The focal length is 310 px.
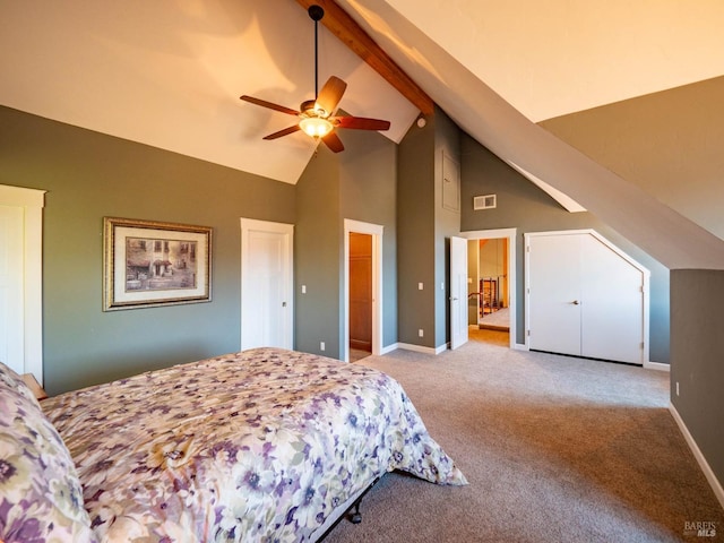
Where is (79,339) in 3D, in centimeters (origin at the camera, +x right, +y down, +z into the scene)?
(-247, 60, 275)

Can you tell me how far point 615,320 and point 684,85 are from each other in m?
4.19

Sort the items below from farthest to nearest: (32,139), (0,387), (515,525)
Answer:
(32,139) > (515,525) > (0,387)

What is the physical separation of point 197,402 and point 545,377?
3868 millimetres

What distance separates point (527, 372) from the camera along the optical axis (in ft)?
13.2

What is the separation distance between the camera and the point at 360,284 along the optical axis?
17.6ft

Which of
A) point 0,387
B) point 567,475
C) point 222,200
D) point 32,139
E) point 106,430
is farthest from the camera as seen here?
point 222,200

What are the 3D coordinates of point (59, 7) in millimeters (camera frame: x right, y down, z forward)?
(-2054, -1793, 2127)

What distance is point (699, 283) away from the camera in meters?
2.18

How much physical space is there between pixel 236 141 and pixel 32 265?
7.10 feet

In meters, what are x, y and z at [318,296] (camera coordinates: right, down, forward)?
(-0.61, 0.35, 4.36)

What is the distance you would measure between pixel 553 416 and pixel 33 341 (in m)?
4.44

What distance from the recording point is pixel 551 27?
1.29 meters

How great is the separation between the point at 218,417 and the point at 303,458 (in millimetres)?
435

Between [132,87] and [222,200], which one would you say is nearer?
[132,87]

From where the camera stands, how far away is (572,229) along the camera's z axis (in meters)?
4.65

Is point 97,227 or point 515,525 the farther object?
point 97,227

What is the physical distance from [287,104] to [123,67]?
1507mm

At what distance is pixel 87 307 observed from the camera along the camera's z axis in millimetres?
2789

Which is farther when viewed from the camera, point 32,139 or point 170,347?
point 170,347

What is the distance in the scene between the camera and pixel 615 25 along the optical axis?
1179 millimetres

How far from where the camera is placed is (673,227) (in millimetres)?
1634

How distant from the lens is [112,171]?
9.50ft
